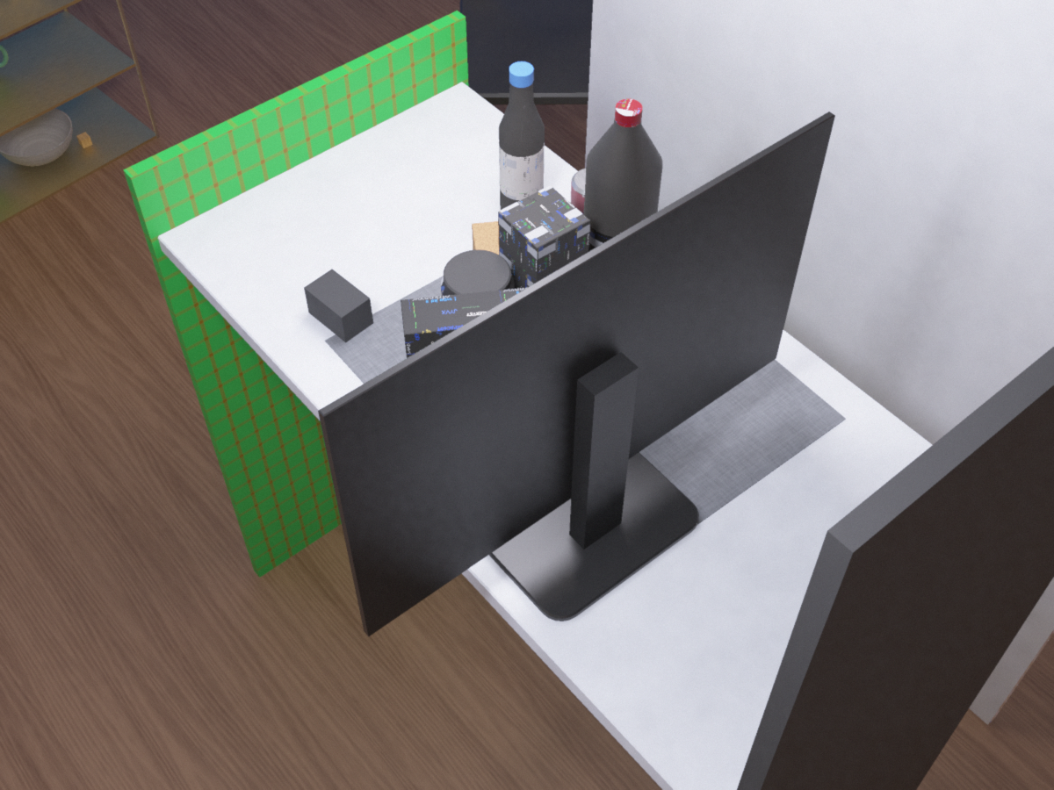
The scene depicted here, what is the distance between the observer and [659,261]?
1136 mm

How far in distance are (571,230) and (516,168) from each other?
0.255 metres

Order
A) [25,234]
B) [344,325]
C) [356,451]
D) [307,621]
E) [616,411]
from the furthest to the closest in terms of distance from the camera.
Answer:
[25,234] > [307,621] > [344,325] > [616,411] > [356,451]

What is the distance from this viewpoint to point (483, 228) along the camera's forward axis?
1.592 metres

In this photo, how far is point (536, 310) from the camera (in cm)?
105.3

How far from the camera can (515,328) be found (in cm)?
105.0

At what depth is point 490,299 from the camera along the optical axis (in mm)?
1368

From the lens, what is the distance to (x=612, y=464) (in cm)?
128.1

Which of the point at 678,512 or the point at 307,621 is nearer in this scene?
the point at 678,512

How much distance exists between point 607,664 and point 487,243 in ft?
1.847

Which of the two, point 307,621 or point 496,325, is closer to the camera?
point 496,325

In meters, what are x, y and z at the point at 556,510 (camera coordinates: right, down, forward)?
(0.033, 0.130, 1.403)

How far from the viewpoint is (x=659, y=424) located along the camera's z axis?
1.358 meters

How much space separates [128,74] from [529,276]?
230.4 cm

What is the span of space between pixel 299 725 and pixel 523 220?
116.7 cm

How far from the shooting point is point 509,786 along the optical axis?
2130 millimetres

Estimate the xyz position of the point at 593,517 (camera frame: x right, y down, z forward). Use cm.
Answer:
(7.1, 13.1, 133.2)
